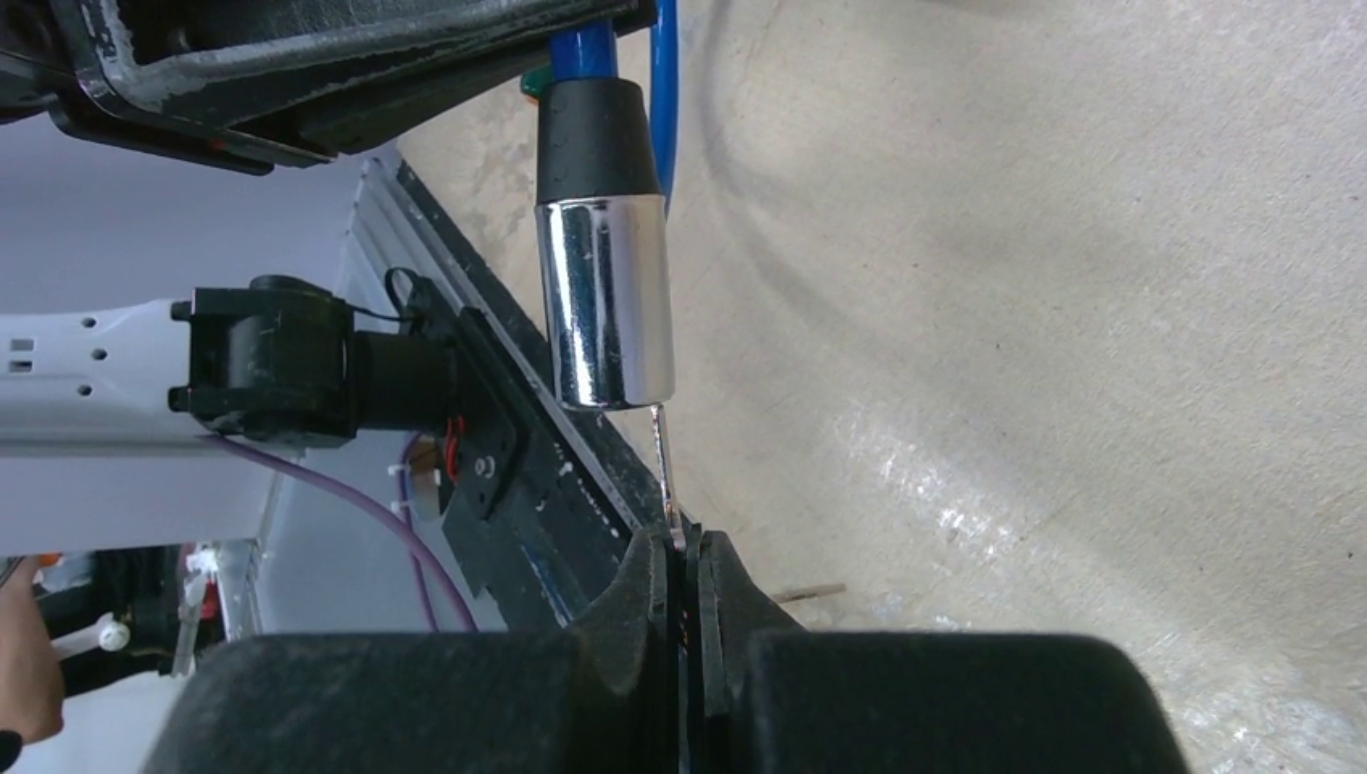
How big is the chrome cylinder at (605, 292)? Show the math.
Real size ~ 3.8 cm
Edges: (599, 199), (614, 408)
Size in the image = sqrt((614 - 599)**2 + (408 - 199)**2) = 210 px
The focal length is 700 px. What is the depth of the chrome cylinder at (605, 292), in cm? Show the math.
Depth = focal length * real size / size in the image = 700 * 3.8 / 210 = 12.7 cm
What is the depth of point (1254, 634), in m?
0.164
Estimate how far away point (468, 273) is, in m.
0.484
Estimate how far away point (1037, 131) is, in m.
0.207
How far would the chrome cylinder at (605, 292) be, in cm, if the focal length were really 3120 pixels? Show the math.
Depth = focal length * real size / size in the image = 3120 * 3.8 / 210 = 56.5 cm
